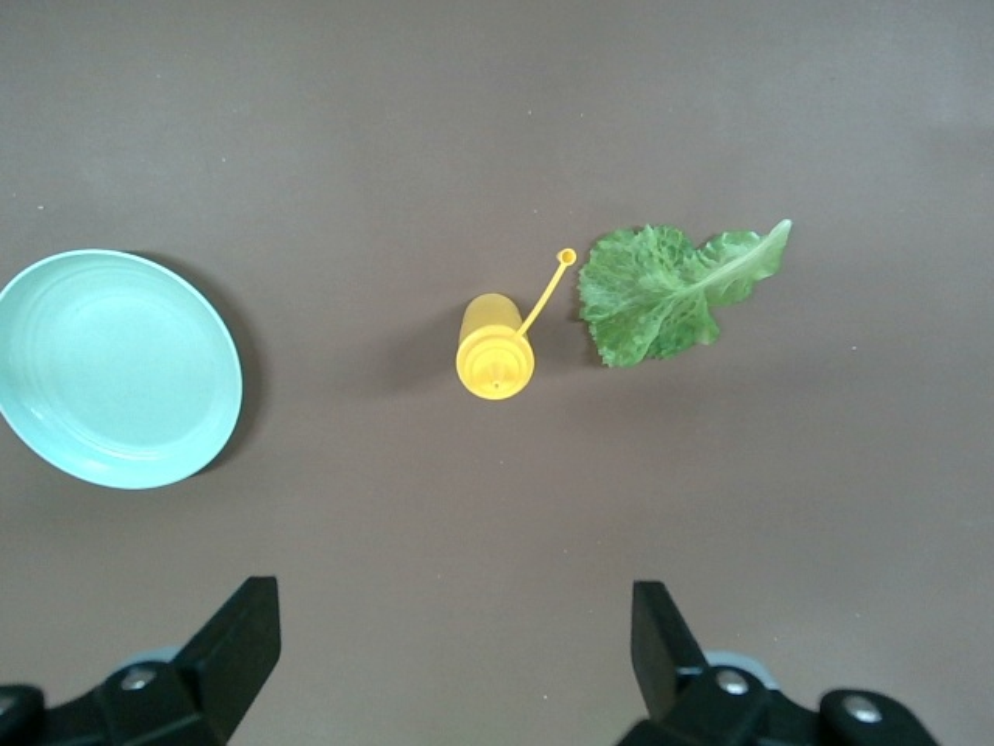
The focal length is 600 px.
Q: To widen the gap between the lettuce and the yellow squeeze bottle at (494, 358) by nudging only the yellow squeeze bottle at (494, 358), which side of the yellow squeeze bottle at (494, 358) do you touch, left or right, in the camera's view? Answer in JSON.
A: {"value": "right"}
Q: Which way should I push the lettuce to get it closer to the yellow squeeze bottle at (494, 358): right or left, from the camera's view? Answer in JSON.
A: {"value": "left"}
